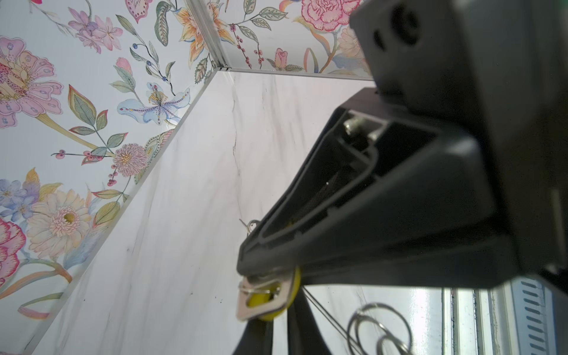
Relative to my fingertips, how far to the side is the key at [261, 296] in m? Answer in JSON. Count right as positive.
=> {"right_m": -0.007}
